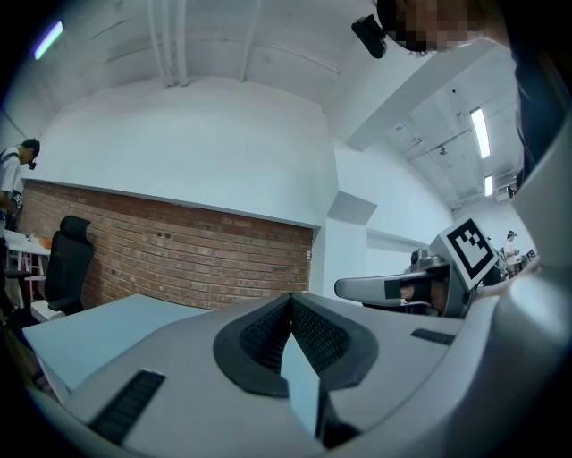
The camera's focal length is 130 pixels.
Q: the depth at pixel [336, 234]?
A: Roughly 0.946 m.
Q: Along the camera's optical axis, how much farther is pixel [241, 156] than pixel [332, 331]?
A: Roughly 0.837 m.
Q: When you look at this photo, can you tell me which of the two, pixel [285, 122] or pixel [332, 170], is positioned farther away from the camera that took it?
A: Pixel [285, 122].
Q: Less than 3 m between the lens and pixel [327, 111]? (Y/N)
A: Y.
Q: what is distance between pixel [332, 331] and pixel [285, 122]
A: Roughly 1.511 m.
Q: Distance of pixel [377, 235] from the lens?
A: Roughly 1.253 m.
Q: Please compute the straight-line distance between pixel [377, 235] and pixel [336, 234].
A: Roughly 0.655 m.
